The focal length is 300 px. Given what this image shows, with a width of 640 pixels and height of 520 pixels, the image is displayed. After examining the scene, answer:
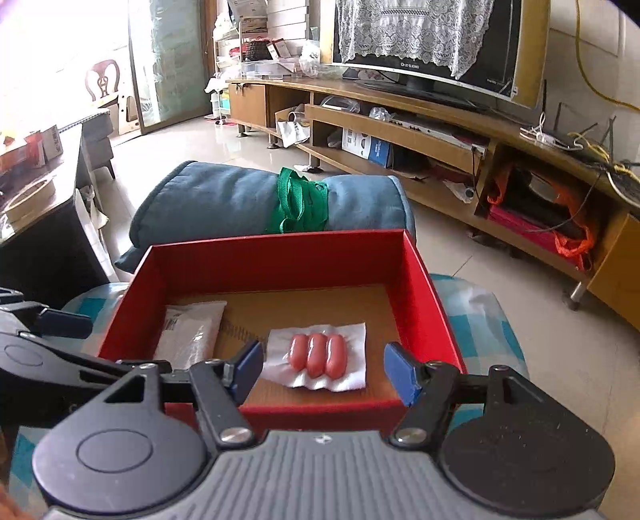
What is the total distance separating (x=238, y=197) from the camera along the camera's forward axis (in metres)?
0.35

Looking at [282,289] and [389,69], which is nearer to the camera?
[282,289]

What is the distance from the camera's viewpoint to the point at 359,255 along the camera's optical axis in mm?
312

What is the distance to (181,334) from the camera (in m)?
0.26

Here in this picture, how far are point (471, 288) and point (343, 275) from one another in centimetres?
15.9

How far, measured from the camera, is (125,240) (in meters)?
0.91

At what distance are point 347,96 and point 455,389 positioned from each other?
101.3 cm

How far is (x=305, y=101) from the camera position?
1392mm

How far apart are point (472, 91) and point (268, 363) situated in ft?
3.73

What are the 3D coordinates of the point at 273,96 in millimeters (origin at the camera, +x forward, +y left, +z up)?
(1260, 246, 898)

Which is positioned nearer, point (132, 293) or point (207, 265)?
point (132, 293)

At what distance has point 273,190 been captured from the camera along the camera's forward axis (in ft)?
1.25

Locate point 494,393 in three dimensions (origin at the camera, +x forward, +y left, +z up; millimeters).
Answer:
(70, -48, -32)

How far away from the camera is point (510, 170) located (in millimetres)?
643

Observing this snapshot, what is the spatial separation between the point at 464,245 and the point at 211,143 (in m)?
1.54

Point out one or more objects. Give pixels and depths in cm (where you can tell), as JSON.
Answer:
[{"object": "red box", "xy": [436, 304], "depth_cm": 22.9}, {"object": "long wooden TV cabinet", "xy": [440, 120]}, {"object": "rolled blue cushion", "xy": [240, 200], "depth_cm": 35.2}, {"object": "dark table", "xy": [50, 250]}, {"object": "long white snack packet", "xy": [192, 332], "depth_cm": 26.3}]

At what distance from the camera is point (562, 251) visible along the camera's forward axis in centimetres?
57.7

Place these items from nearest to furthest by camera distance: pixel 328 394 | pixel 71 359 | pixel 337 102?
1. pixel 71 359
2. pixel 328 394
3. pixel 337 102
